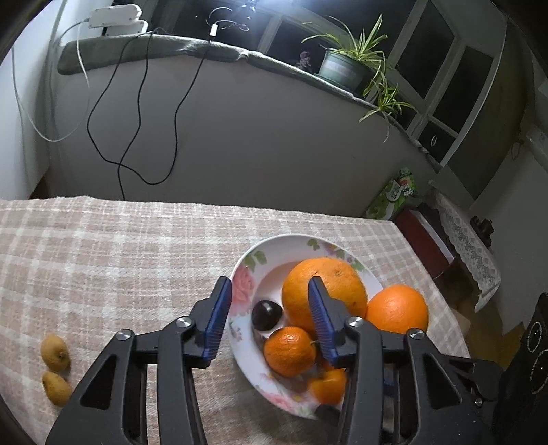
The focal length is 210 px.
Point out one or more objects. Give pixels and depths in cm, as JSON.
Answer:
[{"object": "plate", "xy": [245, 274], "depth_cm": 16.7}, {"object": "desk", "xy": [103, 257], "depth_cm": 14.9}]

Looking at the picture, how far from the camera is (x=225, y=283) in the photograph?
11.0cm

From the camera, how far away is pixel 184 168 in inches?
19.36

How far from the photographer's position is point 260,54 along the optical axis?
348mm

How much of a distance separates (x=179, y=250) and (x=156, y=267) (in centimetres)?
3.1

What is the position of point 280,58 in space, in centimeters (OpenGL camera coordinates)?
(5.7, 94.6, -89.3)

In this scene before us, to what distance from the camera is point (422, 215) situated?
0.811m

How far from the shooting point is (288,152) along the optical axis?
554mm

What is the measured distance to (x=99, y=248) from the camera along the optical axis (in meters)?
0.152

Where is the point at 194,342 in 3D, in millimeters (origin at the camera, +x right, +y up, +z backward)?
(-29, -45, -69)

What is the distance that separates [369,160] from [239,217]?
609 mm

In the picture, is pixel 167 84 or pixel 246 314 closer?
pixel 246 314

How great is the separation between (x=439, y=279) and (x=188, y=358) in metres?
0.954

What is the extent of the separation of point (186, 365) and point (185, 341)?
0.039ft

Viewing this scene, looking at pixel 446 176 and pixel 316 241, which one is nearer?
pixel 316 241

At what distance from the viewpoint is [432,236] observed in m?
0.692

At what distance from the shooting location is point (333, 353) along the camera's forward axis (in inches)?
2.51

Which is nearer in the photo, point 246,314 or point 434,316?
point 246,314
